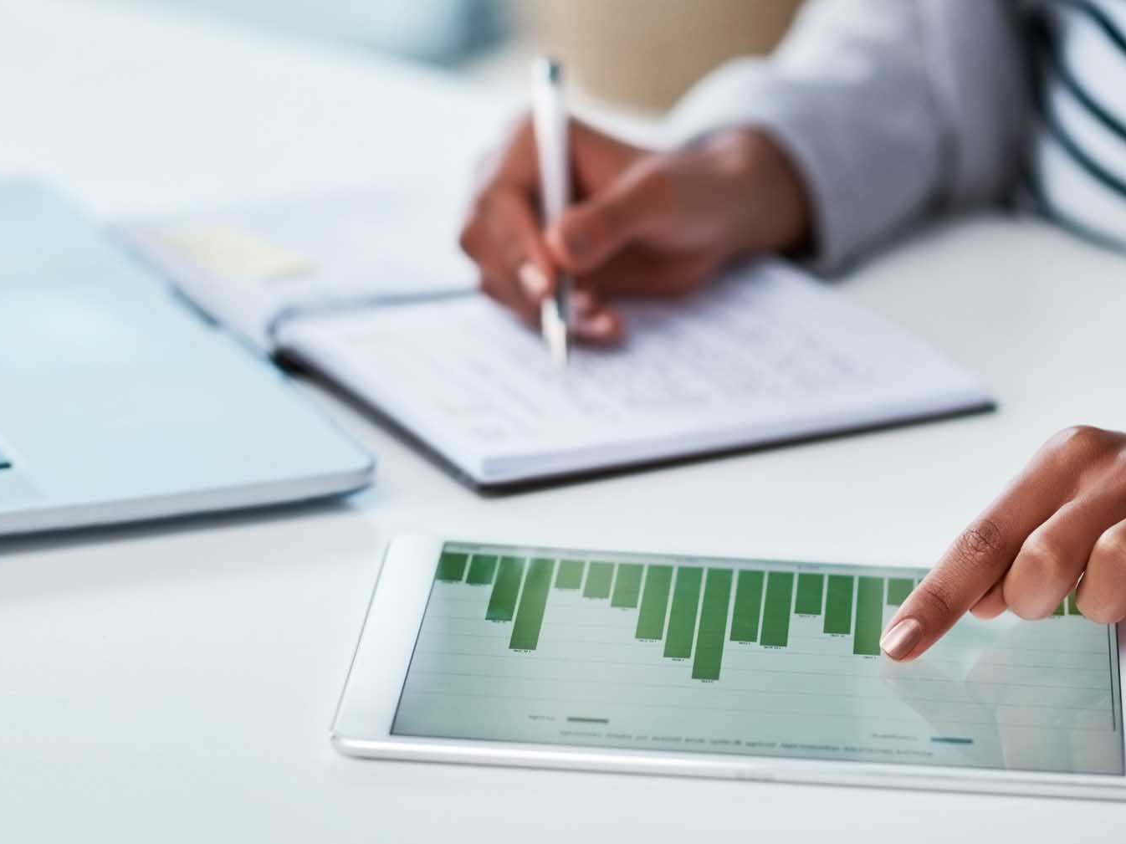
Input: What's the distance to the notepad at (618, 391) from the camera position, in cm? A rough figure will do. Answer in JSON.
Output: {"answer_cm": 94}
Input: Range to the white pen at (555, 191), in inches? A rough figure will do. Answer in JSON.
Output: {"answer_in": 40}
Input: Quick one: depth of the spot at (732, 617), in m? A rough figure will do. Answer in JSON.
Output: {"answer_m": 0.81}
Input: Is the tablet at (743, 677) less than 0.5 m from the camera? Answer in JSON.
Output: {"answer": false}
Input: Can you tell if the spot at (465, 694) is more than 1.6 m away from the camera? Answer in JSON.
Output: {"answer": false}
